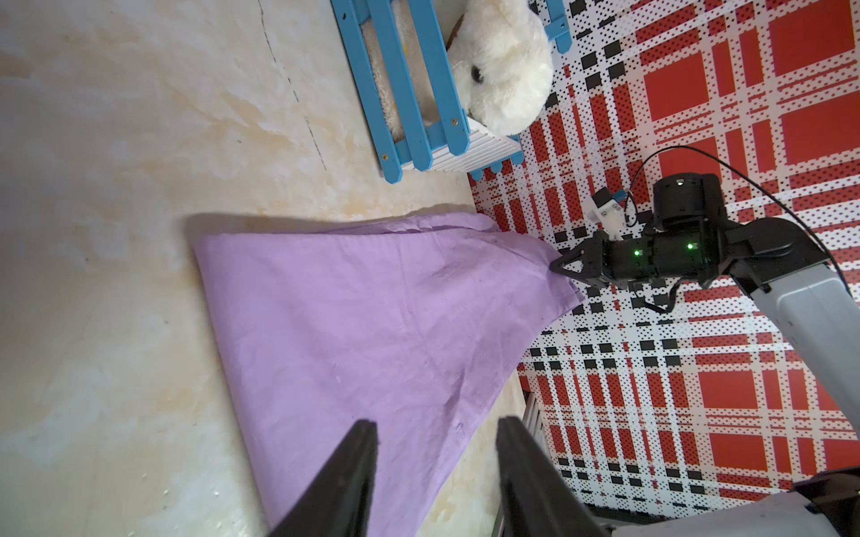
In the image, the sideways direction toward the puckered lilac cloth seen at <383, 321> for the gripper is left.
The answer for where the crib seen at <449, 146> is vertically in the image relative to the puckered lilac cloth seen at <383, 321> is up.
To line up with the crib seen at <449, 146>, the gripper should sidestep right.
